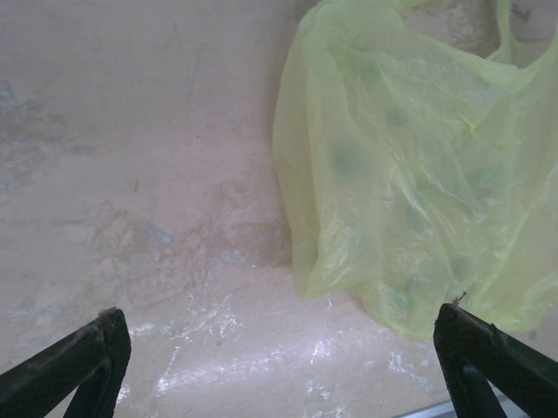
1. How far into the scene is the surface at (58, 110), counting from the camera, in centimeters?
Approx. 29.0 cm.
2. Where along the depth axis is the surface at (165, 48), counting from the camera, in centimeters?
Approx. 31.5 cm.
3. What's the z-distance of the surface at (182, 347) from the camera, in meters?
Approx. 0.300 m.
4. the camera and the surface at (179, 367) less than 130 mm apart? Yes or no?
No.
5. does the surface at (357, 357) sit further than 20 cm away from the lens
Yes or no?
Yes.
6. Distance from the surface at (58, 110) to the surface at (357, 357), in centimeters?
Approx. 36.0 cm.
